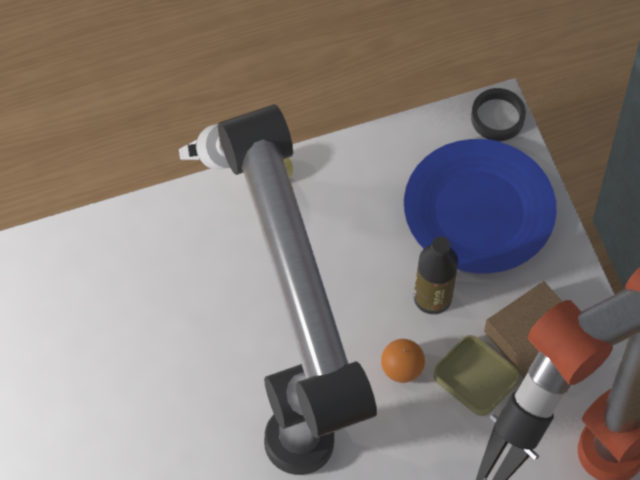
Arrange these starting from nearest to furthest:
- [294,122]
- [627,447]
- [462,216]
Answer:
[627,447]
[462,216]
[294,122]

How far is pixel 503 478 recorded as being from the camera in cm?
392.9

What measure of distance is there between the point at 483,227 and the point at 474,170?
11.2 cm

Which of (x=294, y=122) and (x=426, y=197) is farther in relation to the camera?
(x=294, y=122)

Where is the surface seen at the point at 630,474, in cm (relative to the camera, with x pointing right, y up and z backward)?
(50.4, -38.1, -427.1)

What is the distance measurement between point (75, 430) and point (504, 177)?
2.845 ft

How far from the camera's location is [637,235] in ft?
16.594

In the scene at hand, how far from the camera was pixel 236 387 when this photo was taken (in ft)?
14.272

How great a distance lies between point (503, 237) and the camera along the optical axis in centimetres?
449.3

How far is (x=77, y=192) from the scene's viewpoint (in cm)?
530.8

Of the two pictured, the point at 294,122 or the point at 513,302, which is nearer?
the point at 513,302

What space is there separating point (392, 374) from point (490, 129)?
51.2 cm

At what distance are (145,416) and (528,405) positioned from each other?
75.1 cm

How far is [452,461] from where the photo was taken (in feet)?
14.110

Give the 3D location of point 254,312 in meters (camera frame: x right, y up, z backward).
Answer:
(-0.110, -0.122, -4.416)

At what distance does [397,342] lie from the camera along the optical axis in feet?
14.205

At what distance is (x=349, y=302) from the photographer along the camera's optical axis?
4.430 meters
